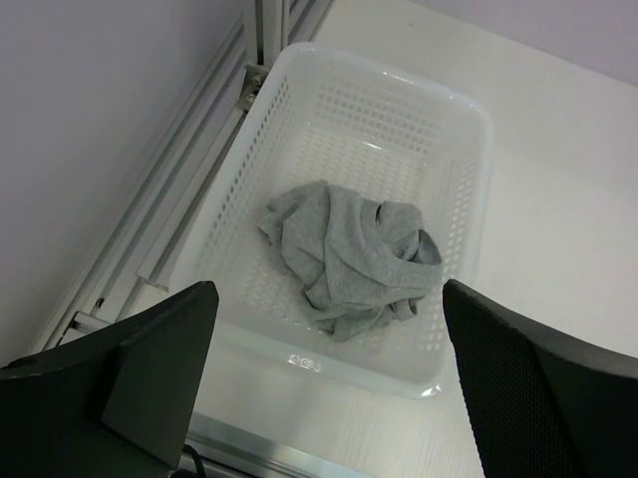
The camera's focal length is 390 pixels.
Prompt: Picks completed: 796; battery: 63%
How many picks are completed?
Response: 796 picks have been completed.

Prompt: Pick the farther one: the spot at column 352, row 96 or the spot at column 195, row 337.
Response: The spot at column 352, row 96, by depth.

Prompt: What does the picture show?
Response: A crumpled grey cloth lies in a white perforated plastic basket on a white surface, with two dark gripper fingers at the bottom of the view.

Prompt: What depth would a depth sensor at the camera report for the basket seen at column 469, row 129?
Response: I'd say 46.5 centimeters.

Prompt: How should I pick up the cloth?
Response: Pinch a raised fold of the cloth and lift it straight up so it clears the basket's sides.

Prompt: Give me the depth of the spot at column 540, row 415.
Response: Maybe 7.9 centimeters.

